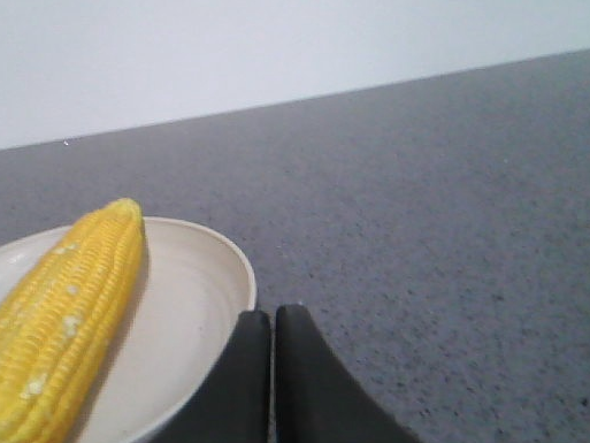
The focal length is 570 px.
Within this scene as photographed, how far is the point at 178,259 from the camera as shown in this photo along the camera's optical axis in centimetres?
31.6

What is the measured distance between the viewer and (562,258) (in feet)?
1.017

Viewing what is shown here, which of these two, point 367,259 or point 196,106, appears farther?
point 196,106

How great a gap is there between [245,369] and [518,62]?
0.662 metres

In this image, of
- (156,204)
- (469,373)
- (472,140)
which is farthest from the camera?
(472,140)

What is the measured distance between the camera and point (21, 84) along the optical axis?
57.7 centimetres

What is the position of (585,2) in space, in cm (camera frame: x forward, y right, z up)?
(64.7, 32.4, 24.4)

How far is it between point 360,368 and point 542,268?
12.0 cm

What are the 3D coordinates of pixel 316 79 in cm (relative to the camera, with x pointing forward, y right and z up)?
(63.1, 2.4, 15.8)

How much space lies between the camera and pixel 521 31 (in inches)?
25.55

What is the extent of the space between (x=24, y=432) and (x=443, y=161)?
335 millimetres

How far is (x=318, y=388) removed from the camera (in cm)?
8.5

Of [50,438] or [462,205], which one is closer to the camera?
[50,438]

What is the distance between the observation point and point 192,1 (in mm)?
571

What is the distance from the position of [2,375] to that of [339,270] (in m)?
0.173

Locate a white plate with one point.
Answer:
(185, 321)

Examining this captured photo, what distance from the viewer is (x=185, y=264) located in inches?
12.34

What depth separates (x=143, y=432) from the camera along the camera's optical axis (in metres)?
0.201
